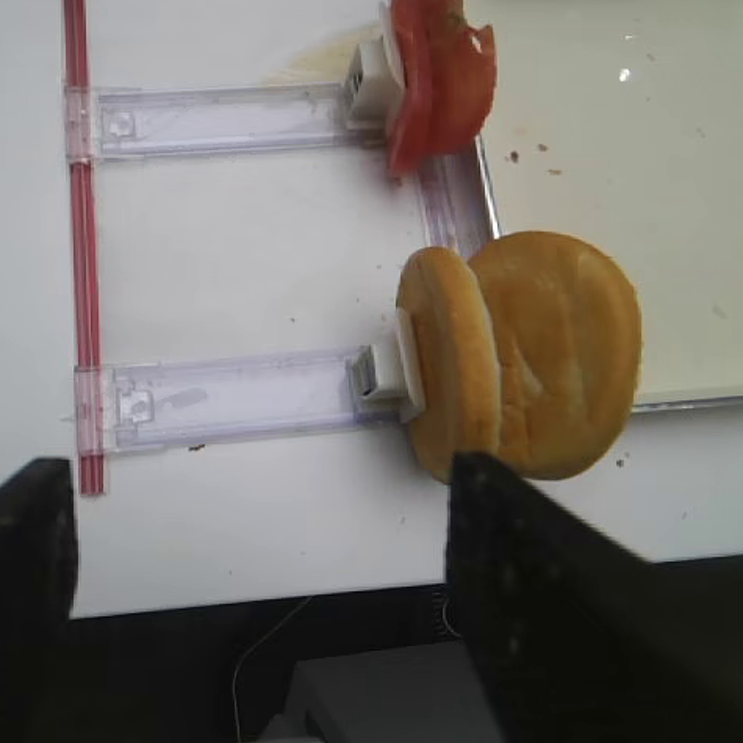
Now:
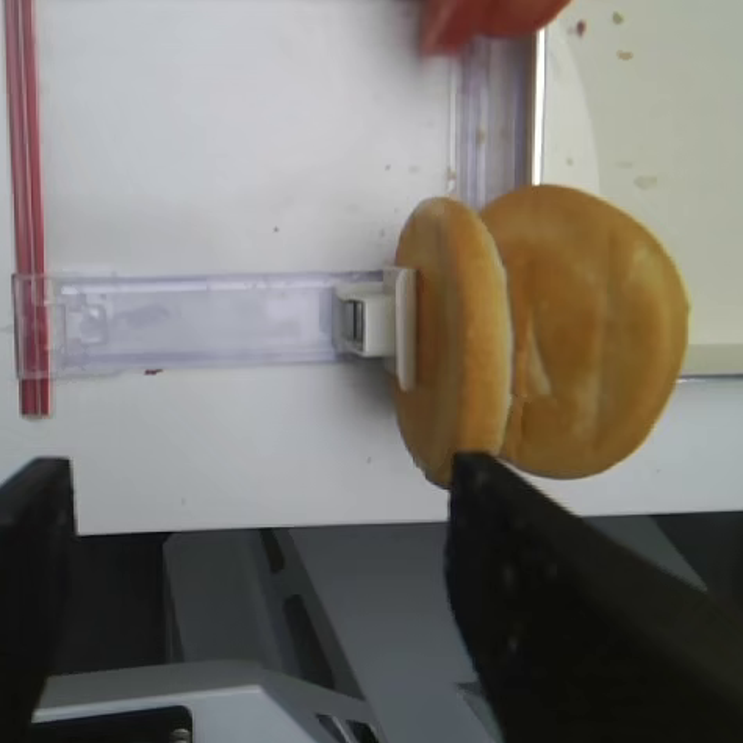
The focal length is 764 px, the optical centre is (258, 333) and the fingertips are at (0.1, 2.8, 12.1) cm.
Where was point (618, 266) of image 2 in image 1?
[569, 270]
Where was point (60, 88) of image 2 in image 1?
[114, 232]
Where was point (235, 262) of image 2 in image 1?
[260, 348]
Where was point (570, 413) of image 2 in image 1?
[562, 399]
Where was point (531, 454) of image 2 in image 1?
[538, 451]
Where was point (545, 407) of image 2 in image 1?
[541, 404]
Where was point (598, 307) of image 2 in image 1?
[561, 305]
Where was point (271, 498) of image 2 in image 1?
[310, 564]
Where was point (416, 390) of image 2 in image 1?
[427, 414]
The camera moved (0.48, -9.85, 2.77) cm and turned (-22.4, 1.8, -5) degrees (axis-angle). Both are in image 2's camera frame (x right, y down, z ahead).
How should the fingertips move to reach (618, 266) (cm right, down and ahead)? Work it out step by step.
Same point in image 1: (569, 270)
Lens distortion: small
With the camera's turn undone = (569, 270) rotated by (22.4, -1.8, 5) degrees = (592, -24)
Parallax in y = -24 - 266 = -290 px
Pixels from centre = -24 - 333 = -357 px
Depth = (focal length * move down - pixels from centre * move ahead) / parallax = (764 * (-9.85) - (-357) * 2.77) / (-290) = (-7525.4 - (-988.89)) / (-290) = -6536.51 / (-290) = 22.5 cm
Right of the camera = (x - centre x) * depth / focal length = (618 - 258) * 22.5 / 764 = 10.6 cm
Down from the camera = (y - centre y) * depth / focal length = (266 - 333) * 22.5 / 764 = -2.0 cm
From the fingertips = (right, down, depth) - fingertips = (10.6, -2.0, 22.5) - (0.1, 2.8, 12.1) = (10.5, -4.8, 10.4) cm
Between the fingers? no
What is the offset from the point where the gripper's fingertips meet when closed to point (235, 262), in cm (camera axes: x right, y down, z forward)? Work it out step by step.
Same point in image 1: (260, 348)
Lens distortion: small
With the camera's turn undone = (260, 348) rotated by (22.4, -1.8, 5) degrees = (247, 35)
Parallax in y = 35 - 262 = -227 px
Pixels from centre = 35 - 333 = -298 px
Depth = (focal length * move down - pixels from centre * move ahead) / parallax = (764 * (-9.85) - (-298) * 2.77) / (-227) = (-7525.4 - (-825.46)) / (-227) = -6699.94 / (-227) = 29.5 cm
Right of the camera = (x - centre x) * depth / focal length = (235 - 258) * 29.5 / 764 = -0.9 cm
Down from the camera = (y - centre y) * depth / focal length = (262 - 333) * 29.5 / 764 = -2.7 cm
From the fingertips = (right, down, depth) - fingertips = (-0.9, -2.7, 29.5) - (0.1, 2.8, 12.1) = (-1.0, -5.5, 17.4) cm
Between the fingers? no
